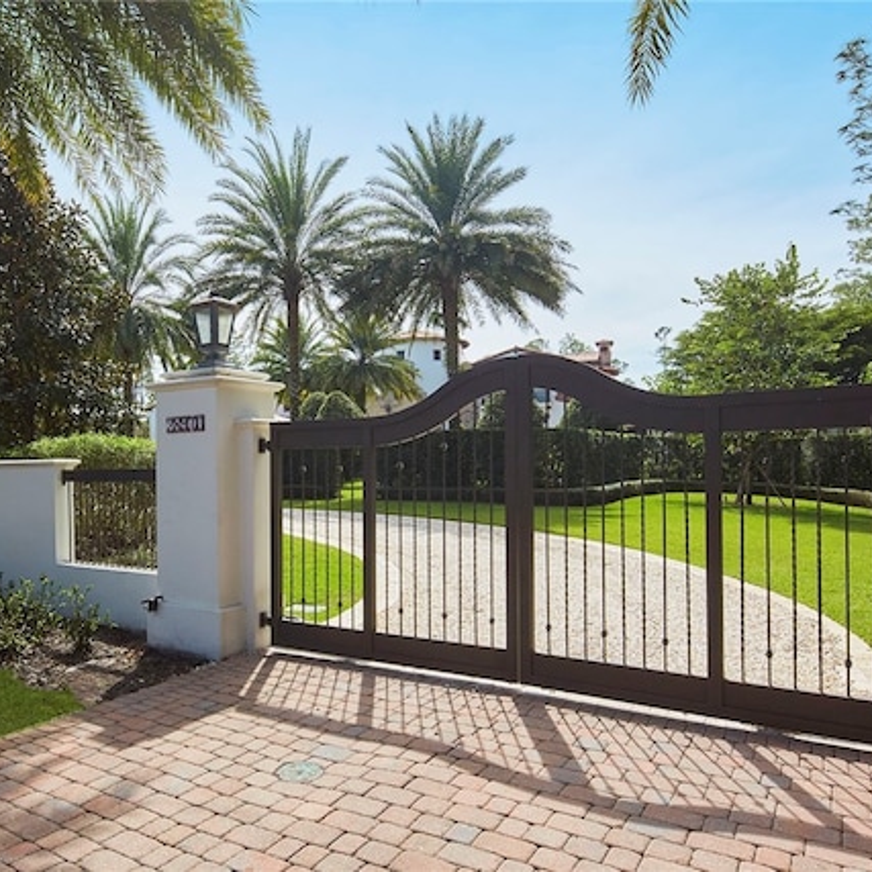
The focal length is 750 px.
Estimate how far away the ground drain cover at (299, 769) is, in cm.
432.0
